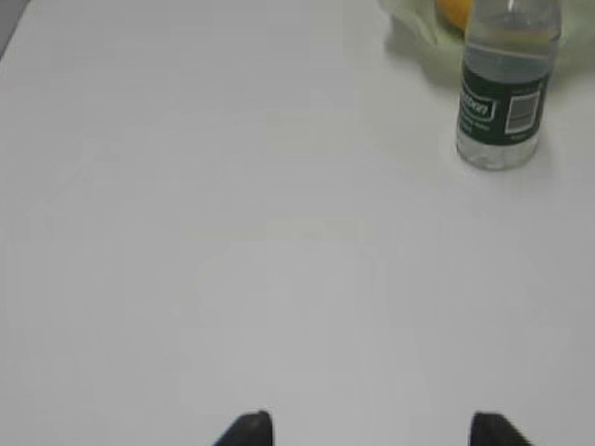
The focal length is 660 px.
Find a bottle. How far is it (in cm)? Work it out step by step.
Position in the image: (514, 15)
Endpoints: (463, 70), (548, 77)
Apparent span = √((548 - 463)² + (77 - 70)²) = 85 px
Real span ≈ 5.4 cm
Depth = focal length × real span / apparent span = 660 × 5.4 / 85 = 41.9 cm
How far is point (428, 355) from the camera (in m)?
0.39
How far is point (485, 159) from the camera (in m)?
0.47
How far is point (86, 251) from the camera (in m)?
0.45
